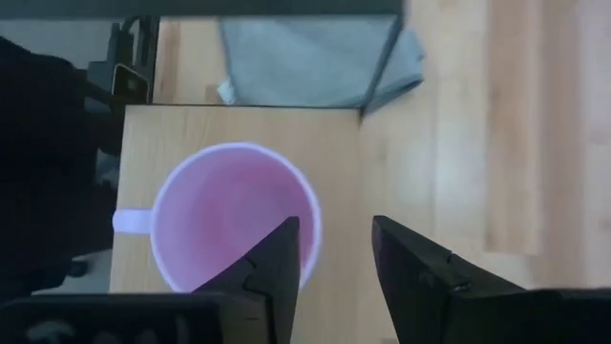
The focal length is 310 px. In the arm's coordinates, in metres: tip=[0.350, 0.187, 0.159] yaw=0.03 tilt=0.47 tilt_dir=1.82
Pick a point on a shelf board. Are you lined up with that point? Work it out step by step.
Shelf board: at (191, 134)
Spot straight below the gripper: (338, 213)
Offset right in the picture ≈ -0.118 m
Offset up in the picture ≈ 0.063 m
Picture right, in the arm's axes = (cos(yaw), sin(yaw)) = (cos(0.03), sin(0.03)) = (1.000, 0.030)
Picture up, in the arm's axes = (-sin(yaw), cos(yaw)) = (-0.030, 1.000)
Move = offset right · picture right + offset up · picture up = -0.118 · (1.000, 0.030) + 0.063 · (-0.030, 1.000) = (-0.120, 0.059) m
Goal = tip + move = (0.350, 0.187) + (-0.120, 0.059) = (0.230, 0.246) m
Length of the move = √((-0.120)² + 0.059²) = 0.134 m
Lined up (within 0.02 m)? 0.134 ≥ 0.02, so no
